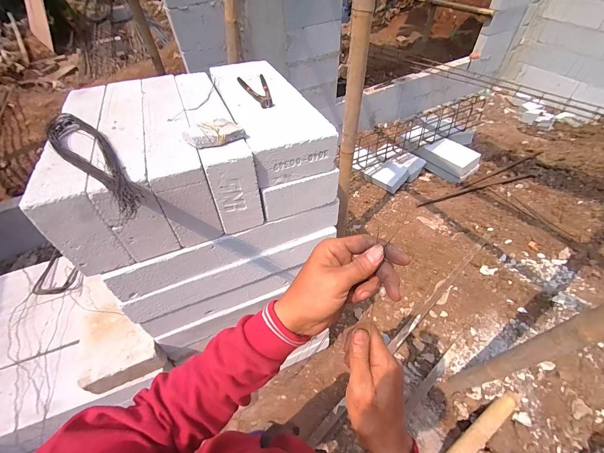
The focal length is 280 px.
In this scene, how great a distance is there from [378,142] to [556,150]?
119.2 centimetres

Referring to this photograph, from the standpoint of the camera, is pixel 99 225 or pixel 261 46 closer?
pixel 99 225

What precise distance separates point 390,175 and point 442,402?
4.733ft

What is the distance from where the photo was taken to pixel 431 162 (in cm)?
212.6

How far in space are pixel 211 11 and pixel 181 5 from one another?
0.153 meters

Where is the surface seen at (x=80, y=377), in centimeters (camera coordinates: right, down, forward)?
(-60.1, 41.1, 75.5)

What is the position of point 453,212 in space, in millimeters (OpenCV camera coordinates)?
(1037, -96, 1913)

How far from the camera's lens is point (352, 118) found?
4.059 ft

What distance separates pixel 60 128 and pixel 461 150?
7.317 feet

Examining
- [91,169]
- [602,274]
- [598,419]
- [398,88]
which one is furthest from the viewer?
[398,88]

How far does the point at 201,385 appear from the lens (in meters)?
0.305

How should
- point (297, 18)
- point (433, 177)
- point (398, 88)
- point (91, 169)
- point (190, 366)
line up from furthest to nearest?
1. point (398, 88)
2. point (433, 177)
3. point (297, 18)
4. point (91, 169)
5. point (190, 366)

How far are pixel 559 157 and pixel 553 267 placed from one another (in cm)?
86.1

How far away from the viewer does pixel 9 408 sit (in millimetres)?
771

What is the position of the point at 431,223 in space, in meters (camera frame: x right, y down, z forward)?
(0.890, -0.024, 1.912)

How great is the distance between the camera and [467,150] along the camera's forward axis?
200.3 centimetres

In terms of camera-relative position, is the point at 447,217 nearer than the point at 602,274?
No

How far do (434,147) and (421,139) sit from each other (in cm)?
11.0

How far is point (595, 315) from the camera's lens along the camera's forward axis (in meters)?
0.692

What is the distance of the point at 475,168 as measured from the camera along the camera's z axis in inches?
80.06

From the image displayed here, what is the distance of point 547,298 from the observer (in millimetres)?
1367

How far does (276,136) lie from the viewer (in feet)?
1.978

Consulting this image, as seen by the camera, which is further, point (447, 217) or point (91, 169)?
point (447, 217)
